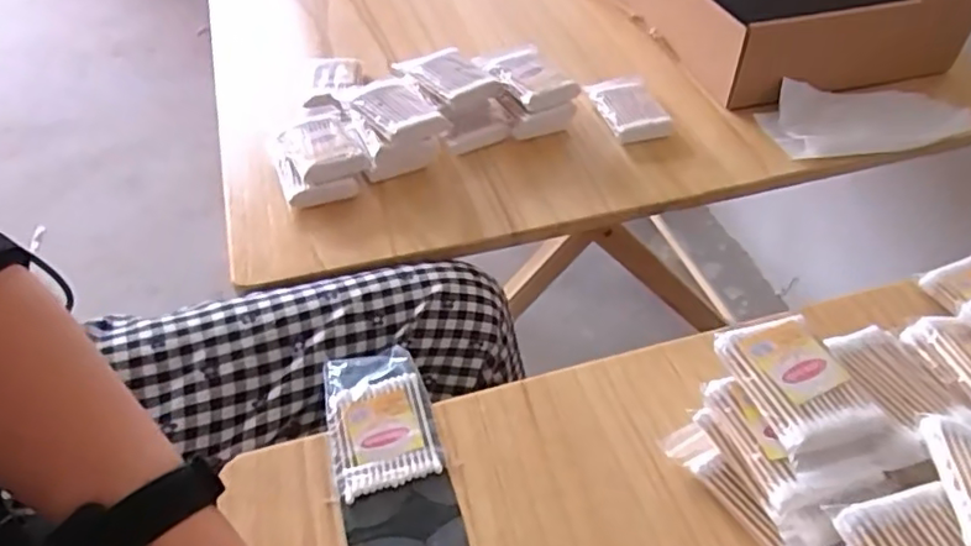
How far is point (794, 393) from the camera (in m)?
0.341
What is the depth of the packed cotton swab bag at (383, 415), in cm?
42.0
